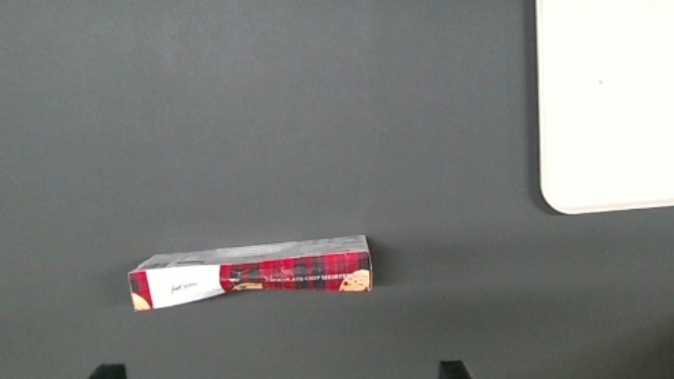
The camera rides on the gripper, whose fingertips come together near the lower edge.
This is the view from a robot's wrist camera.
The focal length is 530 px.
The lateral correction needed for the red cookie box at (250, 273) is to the left.
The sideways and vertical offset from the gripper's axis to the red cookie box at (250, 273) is 5.0 cm left and 7.9 cm down.
